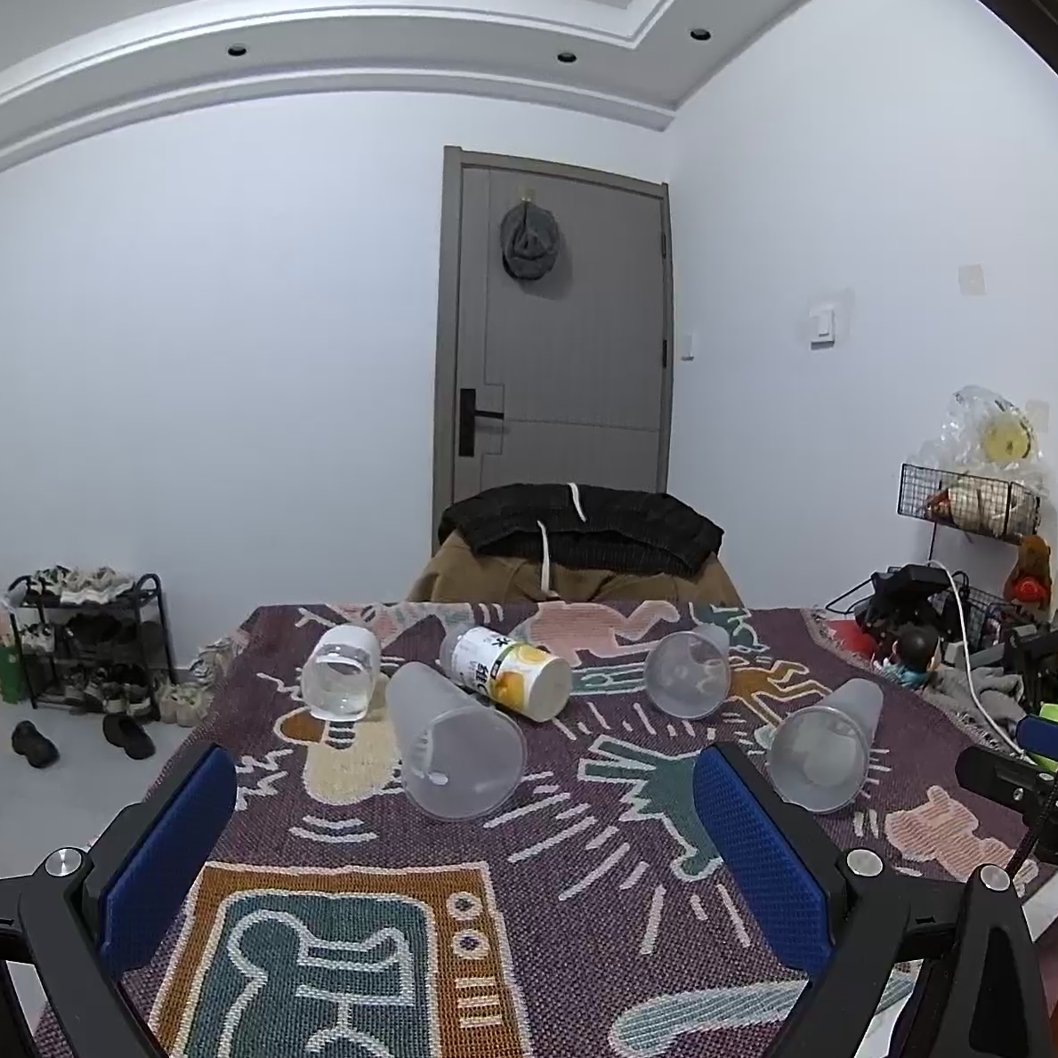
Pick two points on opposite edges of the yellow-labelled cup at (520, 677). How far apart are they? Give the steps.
Actual size ≈ 12.7 cm
Edge pixels: (446, 647), (568, 697)
Size in the image = √((568 - 446)² + (697 - 647)²) = 132 px
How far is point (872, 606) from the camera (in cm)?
62.2
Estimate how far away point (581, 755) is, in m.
0.432
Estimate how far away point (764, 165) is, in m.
1.054
